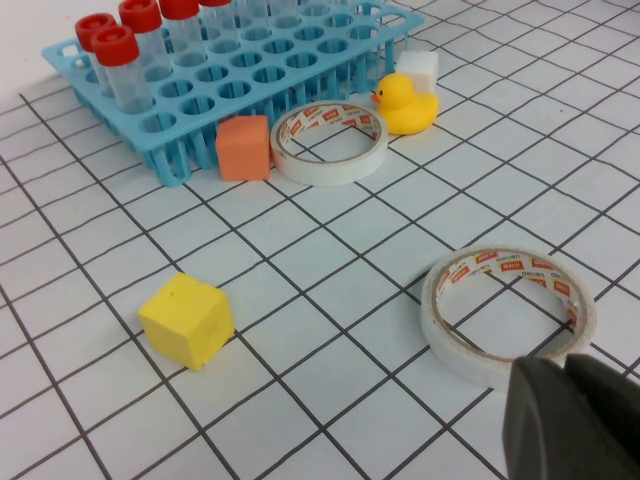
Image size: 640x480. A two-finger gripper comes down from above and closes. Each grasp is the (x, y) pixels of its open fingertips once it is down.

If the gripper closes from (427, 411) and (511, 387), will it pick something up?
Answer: No

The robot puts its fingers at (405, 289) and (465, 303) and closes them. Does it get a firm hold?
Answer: Yes

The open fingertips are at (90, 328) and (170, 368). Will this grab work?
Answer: No

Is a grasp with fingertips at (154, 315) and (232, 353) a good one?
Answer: Yes

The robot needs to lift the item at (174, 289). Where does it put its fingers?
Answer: [[133, 324], [223, 377]]

